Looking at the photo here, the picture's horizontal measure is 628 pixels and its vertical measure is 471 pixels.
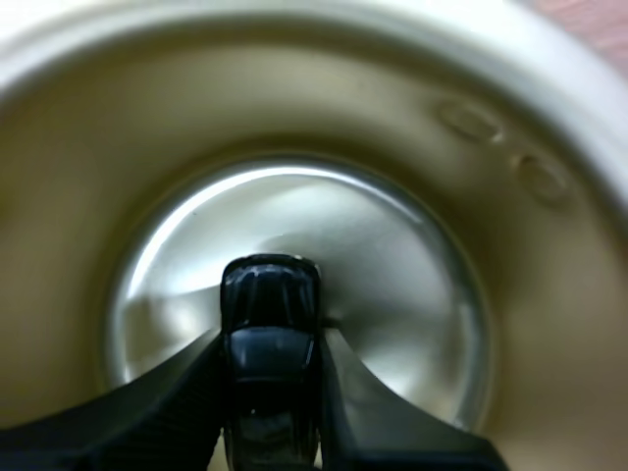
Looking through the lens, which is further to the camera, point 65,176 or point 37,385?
point 37,385

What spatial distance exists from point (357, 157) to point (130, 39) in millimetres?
65

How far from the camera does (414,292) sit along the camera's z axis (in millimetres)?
120

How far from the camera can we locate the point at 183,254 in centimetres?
12.6

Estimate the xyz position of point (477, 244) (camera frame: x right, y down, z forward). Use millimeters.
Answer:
(45, 2, 106)

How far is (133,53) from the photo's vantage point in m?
0.067

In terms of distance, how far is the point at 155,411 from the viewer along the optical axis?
0.213 ft

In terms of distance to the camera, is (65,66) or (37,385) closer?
(65,66)

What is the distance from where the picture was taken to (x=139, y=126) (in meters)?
0.087

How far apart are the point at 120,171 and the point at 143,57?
0.039 meters

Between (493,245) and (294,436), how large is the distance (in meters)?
0.072

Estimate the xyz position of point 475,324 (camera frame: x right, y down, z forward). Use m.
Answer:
(0.049, 0.026, 0.117)

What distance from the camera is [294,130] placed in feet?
0.337

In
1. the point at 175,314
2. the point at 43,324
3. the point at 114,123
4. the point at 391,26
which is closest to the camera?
the point at 391,26

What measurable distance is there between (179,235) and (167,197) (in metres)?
0.014

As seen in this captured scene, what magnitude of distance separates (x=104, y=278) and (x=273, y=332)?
60 mm

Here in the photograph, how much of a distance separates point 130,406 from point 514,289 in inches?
3.62

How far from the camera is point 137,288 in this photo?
0.126m

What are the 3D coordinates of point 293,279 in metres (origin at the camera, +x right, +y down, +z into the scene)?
(-0.006, 0.010, 0.100)

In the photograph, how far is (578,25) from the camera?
11.3 cm

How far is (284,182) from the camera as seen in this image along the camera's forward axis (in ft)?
0.397

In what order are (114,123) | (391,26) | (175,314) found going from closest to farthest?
(391,26)
(114,123)
(175,314)

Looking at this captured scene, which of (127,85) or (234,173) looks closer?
(127,85)
